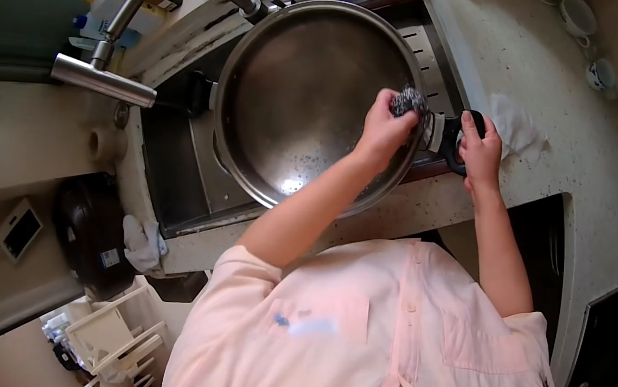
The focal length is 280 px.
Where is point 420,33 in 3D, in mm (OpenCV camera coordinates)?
(231, -344, 480)

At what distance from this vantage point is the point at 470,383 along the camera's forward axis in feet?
0.551

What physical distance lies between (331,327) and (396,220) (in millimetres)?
301

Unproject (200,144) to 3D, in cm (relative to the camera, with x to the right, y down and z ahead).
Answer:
(-36.9, -16.2, 86.8)

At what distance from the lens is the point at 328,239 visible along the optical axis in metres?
0.531

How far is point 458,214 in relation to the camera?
452 mm

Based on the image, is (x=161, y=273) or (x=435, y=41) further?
(x=161, y=273)

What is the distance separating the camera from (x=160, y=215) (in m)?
0.701

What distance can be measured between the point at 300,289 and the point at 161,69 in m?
0.679

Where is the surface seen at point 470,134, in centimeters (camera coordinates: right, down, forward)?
(21.3, -7.9, 31.5)

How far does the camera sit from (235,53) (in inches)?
16.76

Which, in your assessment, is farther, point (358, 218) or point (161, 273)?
point (161, 273)

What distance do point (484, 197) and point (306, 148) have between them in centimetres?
33.2

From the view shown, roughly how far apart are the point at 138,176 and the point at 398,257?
0.722 meters

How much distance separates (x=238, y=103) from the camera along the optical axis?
498 mm

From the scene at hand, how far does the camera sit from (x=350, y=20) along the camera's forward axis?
1.150 ft

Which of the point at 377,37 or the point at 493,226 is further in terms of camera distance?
the point at 377,37

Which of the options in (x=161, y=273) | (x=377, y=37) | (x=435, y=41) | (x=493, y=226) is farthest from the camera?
(x=161, y=273)

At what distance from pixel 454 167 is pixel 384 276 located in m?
0.180

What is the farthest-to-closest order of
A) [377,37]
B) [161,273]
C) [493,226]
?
1. [161,273]
2. [377,37]
3. [493,226]

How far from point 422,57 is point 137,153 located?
2.572 ft

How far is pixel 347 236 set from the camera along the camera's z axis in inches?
20.48

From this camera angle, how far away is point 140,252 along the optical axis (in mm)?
662
